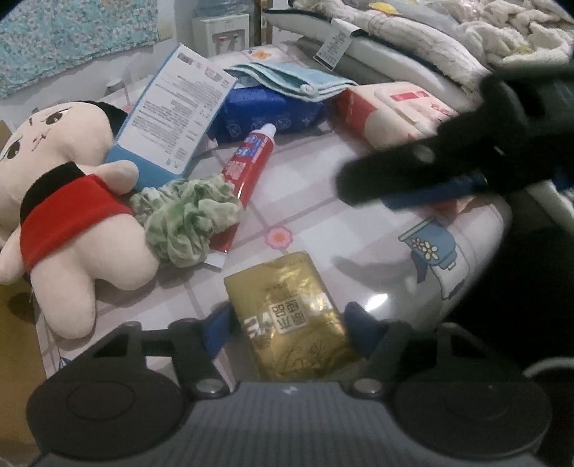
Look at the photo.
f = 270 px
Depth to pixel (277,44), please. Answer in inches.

17

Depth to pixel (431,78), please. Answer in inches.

10

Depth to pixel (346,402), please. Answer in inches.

2

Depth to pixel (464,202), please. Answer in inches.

8

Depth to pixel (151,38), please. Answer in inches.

42

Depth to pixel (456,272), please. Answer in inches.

7

